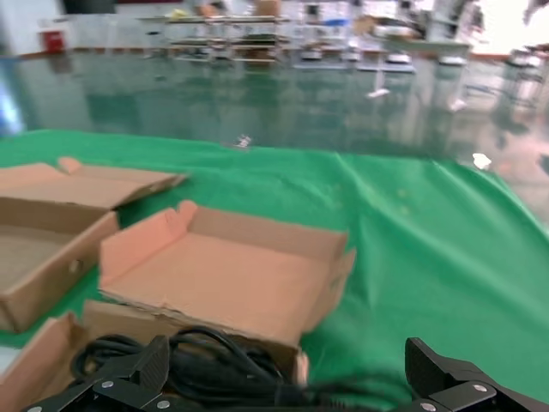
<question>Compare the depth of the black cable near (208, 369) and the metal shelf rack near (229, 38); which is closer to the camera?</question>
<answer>the black cable</answer>
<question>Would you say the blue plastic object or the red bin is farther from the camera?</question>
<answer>the red bin</answer>
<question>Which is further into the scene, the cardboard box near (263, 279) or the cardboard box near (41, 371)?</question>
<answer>the cardboard box near (263, 279)</answer>
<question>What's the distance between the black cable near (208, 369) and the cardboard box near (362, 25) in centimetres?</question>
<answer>around 336.0 centimetres</answer>
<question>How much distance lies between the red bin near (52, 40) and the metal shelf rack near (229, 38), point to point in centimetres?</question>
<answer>around 338.3 centimetres</answer>
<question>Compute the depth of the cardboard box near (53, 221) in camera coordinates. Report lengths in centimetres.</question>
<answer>around 51.1 centimetres</answer>
